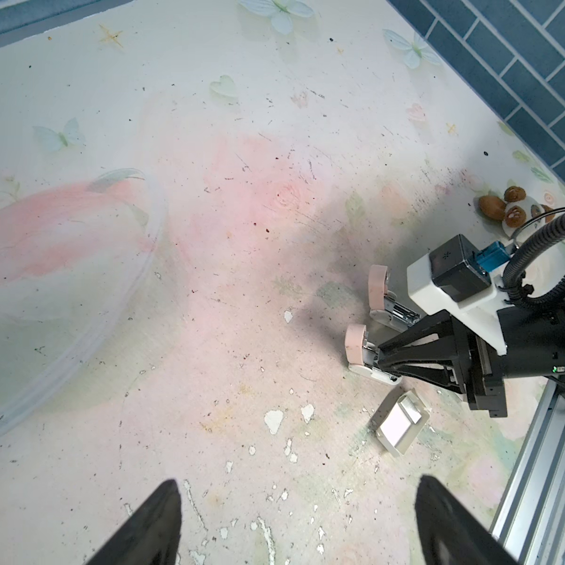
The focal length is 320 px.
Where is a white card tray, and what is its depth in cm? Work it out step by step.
Position in the image: (401, 421)
Endpoints: (389, 412), (418, 433)
Size in the image = √((418 - 389)² + (433 - 412)²) = 36 px
Actual size ≈ 3.8 cm
Depth = focal length × actual size / size in the image = 320 × 3.8 / 36 = 33.8 cm
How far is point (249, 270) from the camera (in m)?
0.34
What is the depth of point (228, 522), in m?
0.27
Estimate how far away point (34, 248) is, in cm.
28.9
